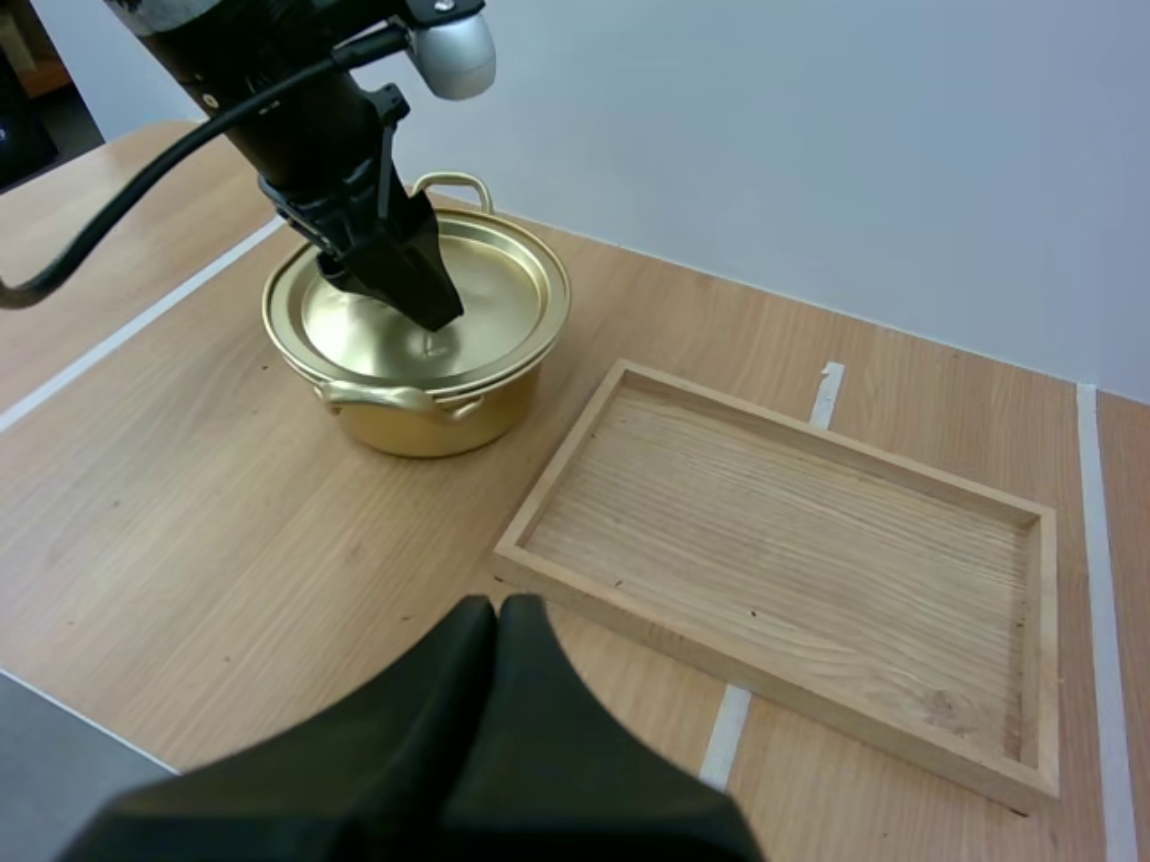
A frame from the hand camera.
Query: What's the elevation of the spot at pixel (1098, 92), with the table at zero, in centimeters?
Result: about 18cm
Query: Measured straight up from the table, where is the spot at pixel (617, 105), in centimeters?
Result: about 11cm
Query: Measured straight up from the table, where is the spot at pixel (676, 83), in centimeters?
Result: about 13cm
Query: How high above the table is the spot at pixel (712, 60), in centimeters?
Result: about 15cm
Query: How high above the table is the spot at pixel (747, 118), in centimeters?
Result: about 12cm
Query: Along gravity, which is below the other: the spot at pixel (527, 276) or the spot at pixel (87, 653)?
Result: the spot at pixel (87, 653)
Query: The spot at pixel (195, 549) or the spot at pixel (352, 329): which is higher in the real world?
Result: the spot at pixel (352, 329)
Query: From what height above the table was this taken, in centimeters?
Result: about 32cm
